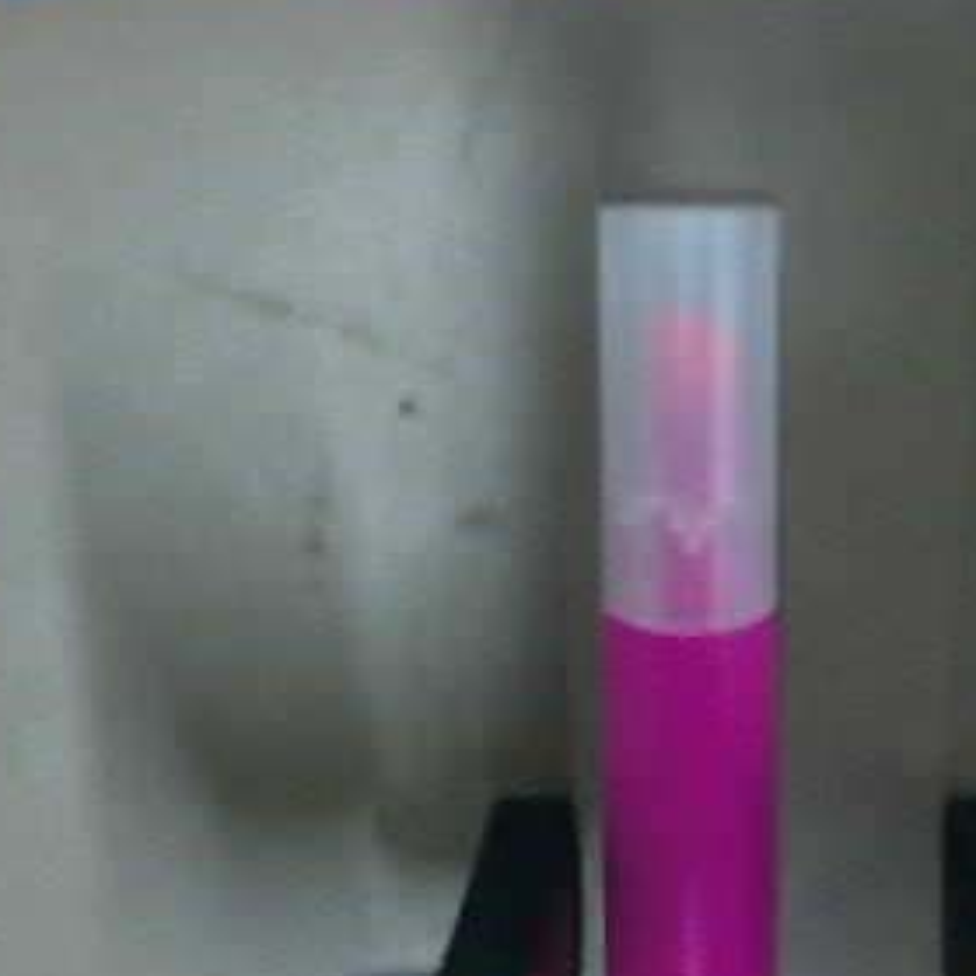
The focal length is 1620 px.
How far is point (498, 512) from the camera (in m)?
0.149
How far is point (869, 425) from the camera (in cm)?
14.9
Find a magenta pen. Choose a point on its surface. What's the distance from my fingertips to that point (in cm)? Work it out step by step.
Where the fingertips would meet: at (757, 887), depth ≈ 16.0 cm
Magenta pen: at (687, 274), depth ≈ 13.2 cm
Ahead = object depth - fingertip depth = 13.2 - 16.0 = -2.8 cm
Right of the fingertips ≈ -0.8 cm
Down from the fingertips ≈ -6.0 cm
Distance = sqrt(ahead^2 + right^2 + down^2) = sqrt((-2.8)^2 + (-0.8)^2 + (-6.0)^2) = 6.7 cm
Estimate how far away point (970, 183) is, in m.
0.146
